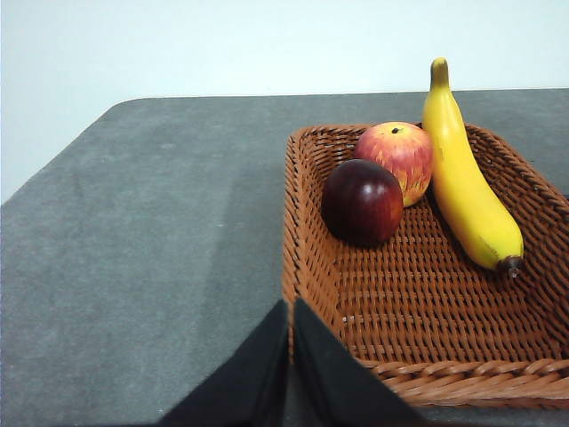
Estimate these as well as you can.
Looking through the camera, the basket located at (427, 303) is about 27.4 centimeters away.
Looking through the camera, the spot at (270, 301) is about 28.6 centimeters away.
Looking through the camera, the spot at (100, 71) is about 66.3 centimeters away.
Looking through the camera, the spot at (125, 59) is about 65.5 centimeters away.
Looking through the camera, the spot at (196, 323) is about 27.1 centimeters away.
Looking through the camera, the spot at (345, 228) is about 31.0 centimeters away.
